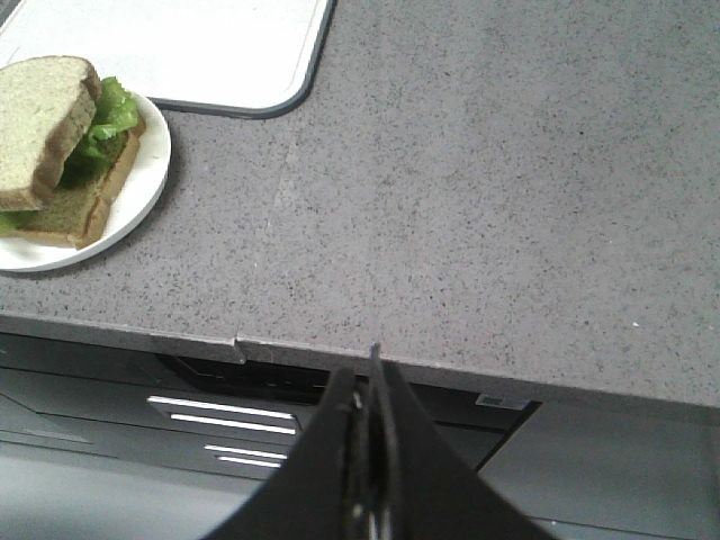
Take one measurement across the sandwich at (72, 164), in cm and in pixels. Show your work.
Actual size ~ 14.4 cm
Edge pixels: (72, 56), (72, 246)
Size in pixels = 246 - 56 = 190 px
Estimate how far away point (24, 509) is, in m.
1.08
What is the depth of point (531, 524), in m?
0.06
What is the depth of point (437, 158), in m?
0.45
